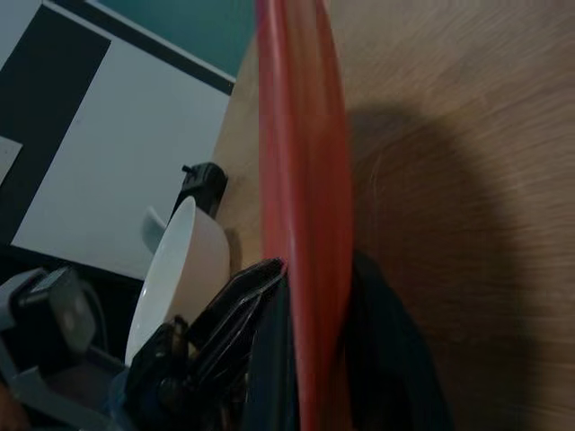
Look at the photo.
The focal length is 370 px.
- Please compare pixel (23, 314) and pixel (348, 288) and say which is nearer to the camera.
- Pixel (348, 288), it seems.
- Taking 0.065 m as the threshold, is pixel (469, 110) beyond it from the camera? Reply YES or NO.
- YES.
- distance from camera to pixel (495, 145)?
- It's 0.125 m away.
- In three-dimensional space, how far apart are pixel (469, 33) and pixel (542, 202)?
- About 0.087 m.
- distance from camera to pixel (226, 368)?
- Around 0.157 m.
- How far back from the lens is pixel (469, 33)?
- 0.154 m.
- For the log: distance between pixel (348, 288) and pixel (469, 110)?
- approx 0.100 m
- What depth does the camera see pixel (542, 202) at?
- Roughly 0.105 m from the viewpoint.
